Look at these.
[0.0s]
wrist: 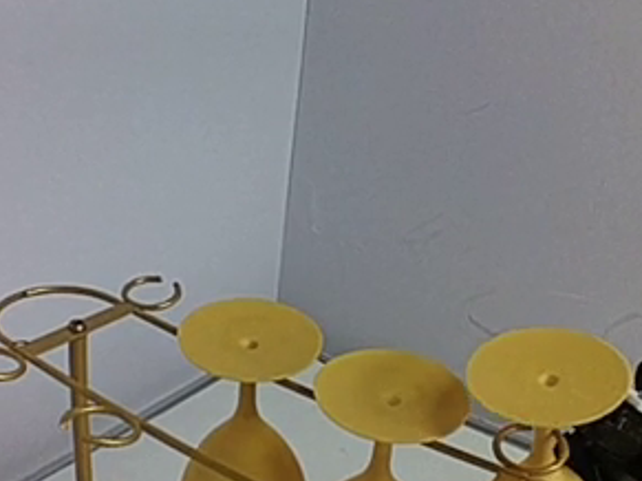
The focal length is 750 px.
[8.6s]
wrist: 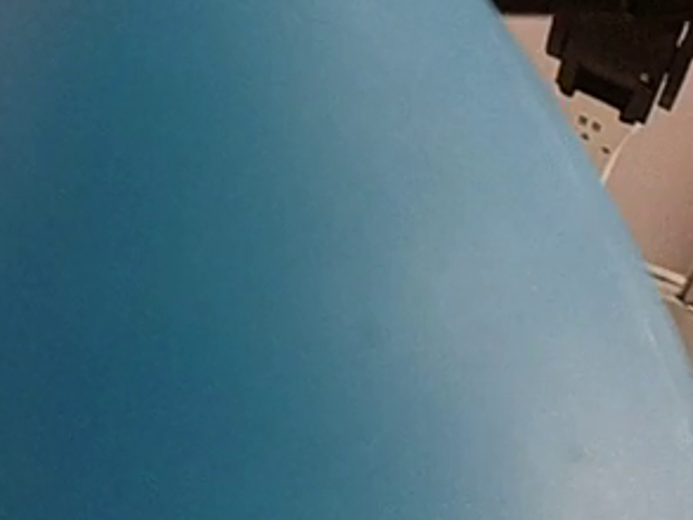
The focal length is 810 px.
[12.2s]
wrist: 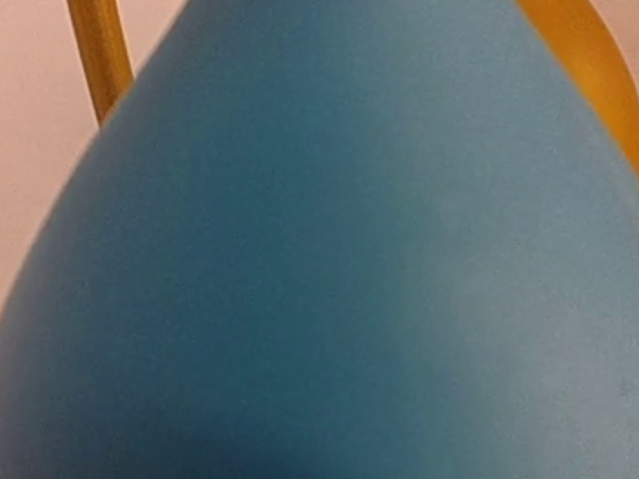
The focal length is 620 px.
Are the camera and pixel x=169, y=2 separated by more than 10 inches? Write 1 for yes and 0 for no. 1
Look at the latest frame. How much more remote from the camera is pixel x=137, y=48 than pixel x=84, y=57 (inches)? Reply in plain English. Around 14.8 inches, I think.
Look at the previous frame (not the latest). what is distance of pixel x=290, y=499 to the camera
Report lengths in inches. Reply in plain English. Roughly 1.9 inches from the viewpoint.
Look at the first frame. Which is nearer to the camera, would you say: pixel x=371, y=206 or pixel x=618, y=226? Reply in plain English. Pixel x=618, y=226 is closest.
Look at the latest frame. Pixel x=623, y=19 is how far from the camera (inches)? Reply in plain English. Looks like 22.2 inches.
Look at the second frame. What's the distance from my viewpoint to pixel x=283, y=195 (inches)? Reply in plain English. 2.0 inches.
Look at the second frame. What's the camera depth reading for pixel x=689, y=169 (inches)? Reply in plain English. That's 34.5 inches.
